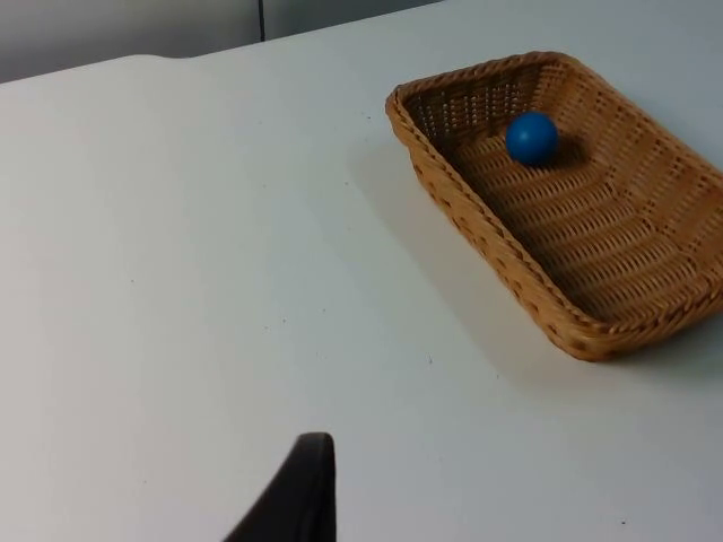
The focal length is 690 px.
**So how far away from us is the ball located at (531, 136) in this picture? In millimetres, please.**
~614 millimetres

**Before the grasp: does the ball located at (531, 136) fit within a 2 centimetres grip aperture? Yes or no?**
no

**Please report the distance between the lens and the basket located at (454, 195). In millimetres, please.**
~536 millimetres

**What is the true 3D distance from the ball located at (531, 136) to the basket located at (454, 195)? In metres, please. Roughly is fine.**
~0.13 metres

